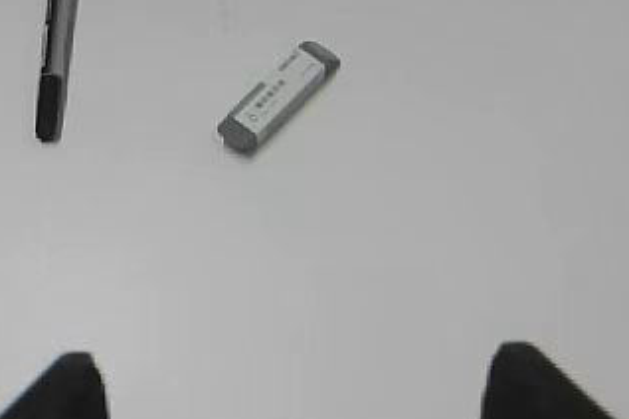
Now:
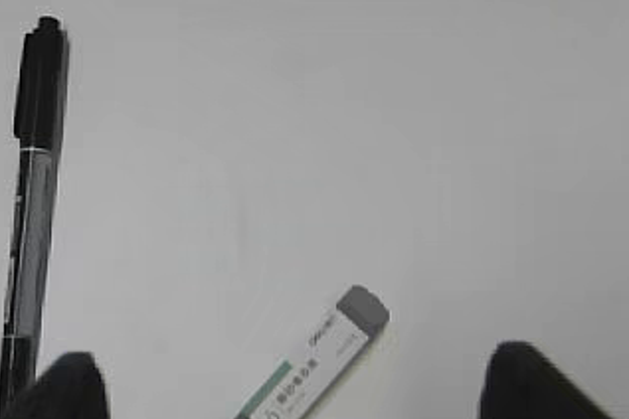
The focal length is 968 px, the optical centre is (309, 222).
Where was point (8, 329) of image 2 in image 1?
[45, 70]
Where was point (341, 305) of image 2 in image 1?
[301, 46]
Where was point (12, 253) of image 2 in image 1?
[47, 22]
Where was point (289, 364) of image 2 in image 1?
[264, 84]
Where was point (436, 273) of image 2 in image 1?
[375, 32]
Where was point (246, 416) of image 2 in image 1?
[231, 117]
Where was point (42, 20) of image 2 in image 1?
out of view
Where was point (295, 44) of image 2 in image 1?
out of view
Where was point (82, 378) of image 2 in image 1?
on the gripper
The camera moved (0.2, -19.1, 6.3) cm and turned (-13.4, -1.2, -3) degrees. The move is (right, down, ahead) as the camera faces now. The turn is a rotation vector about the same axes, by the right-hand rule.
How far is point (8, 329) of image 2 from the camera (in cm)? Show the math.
Same point in image 1: (45, 70)
Lens distortion: small
With the camera's turn undone = (45, 70) rotated by (13.4, 1.2, 3) degrees = (64, -188)
Parallax in y = -188 - 329 = -517 px
Pixels from centre = -188 - 222 = -410 px
Depth = (focal length * move down - pixels from centre * move ahead) / parallax = (968 * (-19.1) - (-410) * 6.3) / (-517) = (-18488.8 - (-2583)) / (-517) = -15905.8 / (-517) = 30.8 cm
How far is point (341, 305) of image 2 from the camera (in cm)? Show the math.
Same point in image 1: (301, 46)
Lens distortion: small
With the camera's turn undone = (301, 46) rotated by (13.4, 1.2, 3) degrees = (338, -203)
Parallax in y = -203 - 305 = -508 px
Pixels from centre = -203 - 222 = -425 px
Depth = (focal length * move down - pixels from centre * move ahead) / parallax = (968 * (-19.1) - (-425) * 6.3) / (-508) = (-18488.8 - (-2677.5)) / (-508) = -15811.3 / (-508) = 31.1 cm
